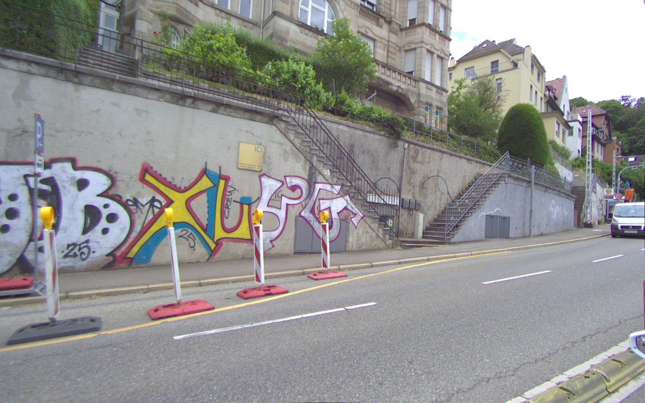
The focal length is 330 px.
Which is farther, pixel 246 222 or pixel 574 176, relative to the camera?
pixel 574 176

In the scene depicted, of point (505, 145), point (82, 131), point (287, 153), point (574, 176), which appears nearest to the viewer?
point (82, 131)

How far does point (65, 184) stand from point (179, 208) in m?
2.35

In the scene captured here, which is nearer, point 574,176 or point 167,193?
point 167,193

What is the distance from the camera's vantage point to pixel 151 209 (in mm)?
8044

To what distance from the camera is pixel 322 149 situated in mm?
12287

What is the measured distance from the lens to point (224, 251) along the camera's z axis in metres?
8.98

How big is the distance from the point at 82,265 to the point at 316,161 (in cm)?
656

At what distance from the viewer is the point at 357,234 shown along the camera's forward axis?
449 inches

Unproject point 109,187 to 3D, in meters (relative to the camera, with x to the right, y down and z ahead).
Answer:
(-4.96, -0.37, 7.61)

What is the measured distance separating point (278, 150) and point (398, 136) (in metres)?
6.51

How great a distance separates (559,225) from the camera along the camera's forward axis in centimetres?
2313

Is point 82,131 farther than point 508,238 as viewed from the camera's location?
No

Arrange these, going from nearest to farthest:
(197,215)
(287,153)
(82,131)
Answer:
(82,131), (197,215), (287,153)

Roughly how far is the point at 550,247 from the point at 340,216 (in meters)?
9.25

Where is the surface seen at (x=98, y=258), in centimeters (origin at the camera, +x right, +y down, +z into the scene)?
(-513, 119, 749)

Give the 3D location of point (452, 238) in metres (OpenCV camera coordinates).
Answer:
(5.65, 1.47, 14.62)

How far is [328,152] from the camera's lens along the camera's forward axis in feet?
35.5

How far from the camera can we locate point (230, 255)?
9.05 metres

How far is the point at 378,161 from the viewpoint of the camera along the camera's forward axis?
1390cm

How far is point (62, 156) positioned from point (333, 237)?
7305 mm

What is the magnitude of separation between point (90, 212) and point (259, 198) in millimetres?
3987

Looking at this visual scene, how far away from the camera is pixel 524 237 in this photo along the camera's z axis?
1663 cm
